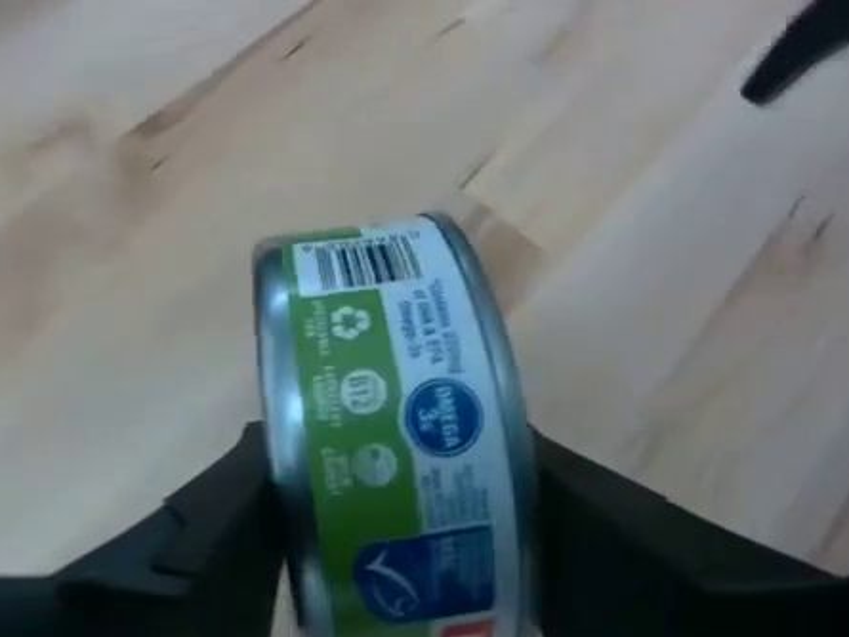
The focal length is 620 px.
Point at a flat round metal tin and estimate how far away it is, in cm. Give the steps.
Location: (397, 458)
Endpoints: (271, 474), (529, 431)
Span in pixels = √((529 − 271)² + (474 − 431)²) = 262 px
Actual span ≈ 3.6 cm
Depth = focal length × actual span / span in pixels = 620 × 3.6 / 262 = 8.5 cm
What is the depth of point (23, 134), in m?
0.207
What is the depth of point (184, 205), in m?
0.198
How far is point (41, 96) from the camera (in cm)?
21.4
